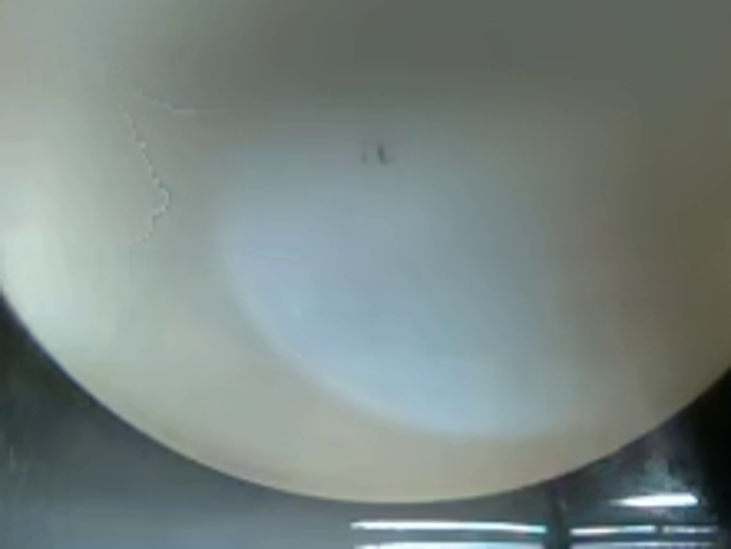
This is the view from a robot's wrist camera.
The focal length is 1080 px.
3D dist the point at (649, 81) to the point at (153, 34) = 3.1 cm
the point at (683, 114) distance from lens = 6.8 cm
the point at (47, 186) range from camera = 7.3 cm
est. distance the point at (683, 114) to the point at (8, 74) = 4.4 cm
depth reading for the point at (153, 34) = 6.7 cm
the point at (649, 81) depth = 6.7 cm
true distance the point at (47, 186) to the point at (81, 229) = 0.4 cm
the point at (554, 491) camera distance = 8.5 cm
